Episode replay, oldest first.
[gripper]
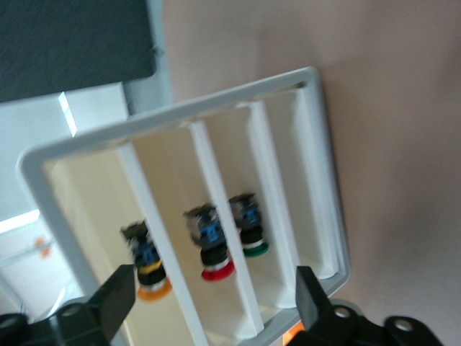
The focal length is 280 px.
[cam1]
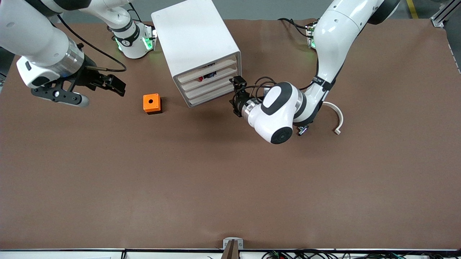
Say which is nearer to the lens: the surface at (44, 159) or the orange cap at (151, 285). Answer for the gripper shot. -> The surface at (44, 159).
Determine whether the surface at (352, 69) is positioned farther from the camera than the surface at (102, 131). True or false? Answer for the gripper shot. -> True.
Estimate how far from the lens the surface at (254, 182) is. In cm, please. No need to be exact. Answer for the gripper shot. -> Roughly 34 cm.
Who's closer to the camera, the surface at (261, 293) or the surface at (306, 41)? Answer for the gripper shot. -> The surface at (306, 41).
